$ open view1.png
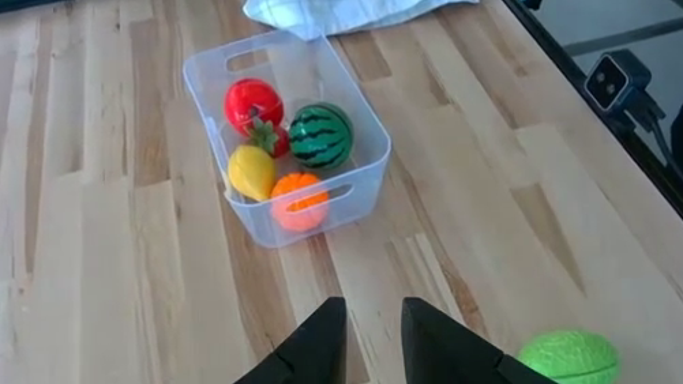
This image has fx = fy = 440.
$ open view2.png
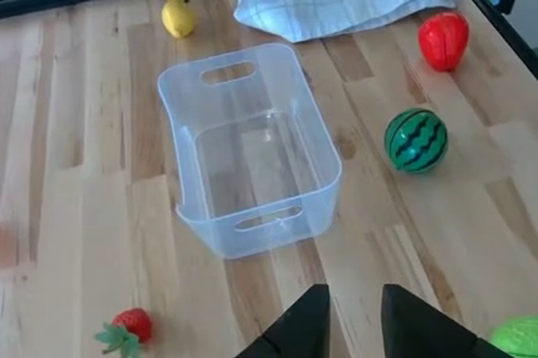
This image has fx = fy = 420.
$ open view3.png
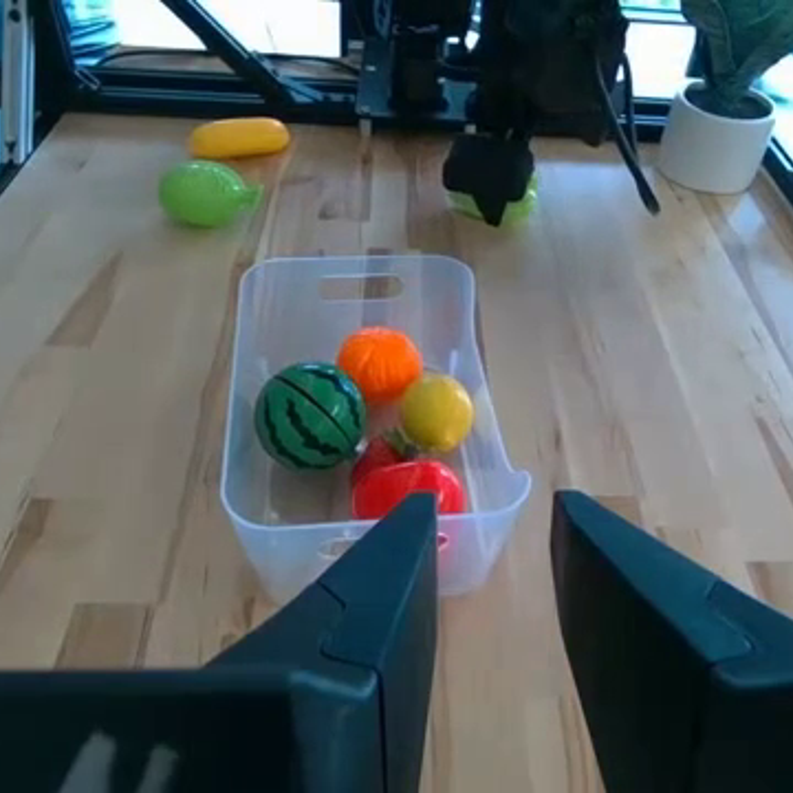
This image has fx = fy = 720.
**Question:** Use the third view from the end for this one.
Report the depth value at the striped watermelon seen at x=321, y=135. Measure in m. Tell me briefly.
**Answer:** The camera is 0.397 m from the striped watermelon seen at x=321, y=135.

